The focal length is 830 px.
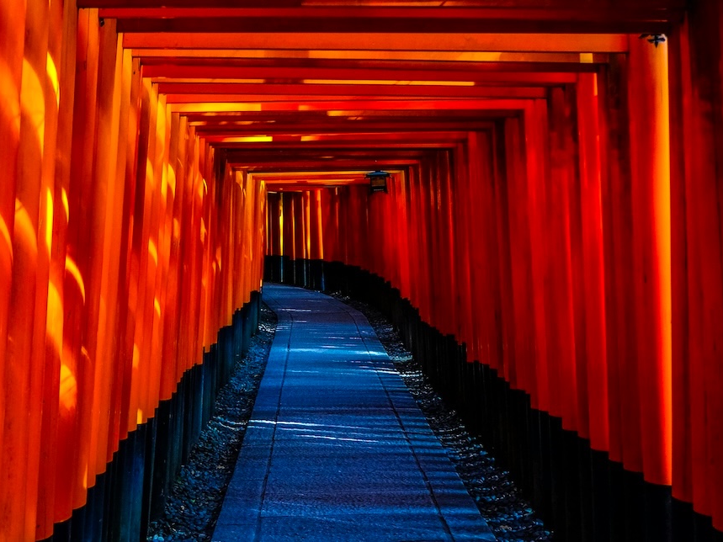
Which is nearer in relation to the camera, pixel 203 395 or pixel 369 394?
pixel 203 395

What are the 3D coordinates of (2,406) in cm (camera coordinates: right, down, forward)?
(-121, 46, 281)

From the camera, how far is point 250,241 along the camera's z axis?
53.8ft

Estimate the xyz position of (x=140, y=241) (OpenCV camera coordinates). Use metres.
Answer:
(-1.46, -0.20, 5.50)

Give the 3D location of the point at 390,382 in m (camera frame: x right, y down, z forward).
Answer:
(0.42, 1.59, 11.80)

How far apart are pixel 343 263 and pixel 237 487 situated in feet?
57.1

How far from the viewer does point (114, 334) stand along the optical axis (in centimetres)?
466

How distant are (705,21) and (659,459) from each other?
2080 millimetres

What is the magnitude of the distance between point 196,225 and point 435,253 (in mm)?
3845

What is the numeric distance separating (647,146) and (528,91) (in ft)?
6.16

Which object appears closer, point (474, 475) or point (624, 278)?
point (624, 278)

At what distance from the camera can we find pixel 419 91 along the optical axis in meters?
6.00

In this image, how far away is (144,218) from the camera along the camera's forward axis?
5.51 meters

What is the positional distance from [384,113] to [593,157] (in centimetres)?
242

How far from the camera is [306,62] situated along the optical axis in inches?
199

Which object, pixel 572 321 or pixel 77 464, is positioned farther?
pixel 572 321

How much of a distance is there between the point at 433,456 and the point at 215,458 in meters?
2.23

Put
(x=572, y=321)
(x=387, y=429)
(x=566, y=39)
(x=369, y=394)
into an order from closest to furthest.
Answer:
(x=566, y=39) → (x=572, y=321) → (x=387, y=429) → (x=369, y=394)

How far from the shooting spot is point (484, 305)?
8.14 meters

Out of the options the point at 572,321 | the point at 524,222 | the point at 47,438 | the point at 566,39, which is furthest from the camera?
the point at 524,222

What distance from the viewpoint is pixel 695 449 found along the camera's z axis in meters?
3.49

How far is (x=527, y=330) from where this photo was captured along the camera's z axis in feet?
21.6

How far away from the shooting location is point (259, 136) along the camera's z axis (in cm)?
860
